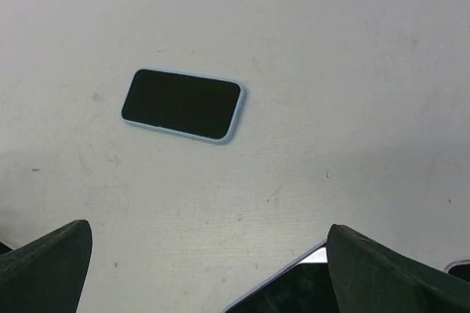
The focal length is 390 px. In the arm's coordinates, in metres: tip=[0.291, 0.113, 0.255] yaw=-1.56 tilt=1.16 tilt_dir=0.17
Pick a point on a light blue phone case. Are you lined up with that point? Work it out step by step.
Light blue phone case: pixel (226, 139)
Going straight down, the gripper lands at: (298, 266)
Gap right in the picture ≈ -0.074 m
Gap up in the picture ≈ 0.139 m
Picture right, in the arm's axes = (cos(yaw), sin(yaw)) = (cos(-1.56), sin(-1.56)) = (0.011, -1.000)
Picture up, in the arm's axes = (-sin(yaw), cos(yaw)) = (1.000, 0.011)
Move = gap right · picture right + gap up · picture up = -0.074 · (0.011, -1.000) + 0.139 · (1.000, 0.011) = (0.138, 0.076) m
Goal = tip + move = (0.291, 0.113) + (0.138, 0.076) = (0.429, 0.189) m
Distance to move = √(0.138² + 0.076²) = 0.158 m
Lined up (within 0.02 m)? 0.158 ≥ 0.02, so no
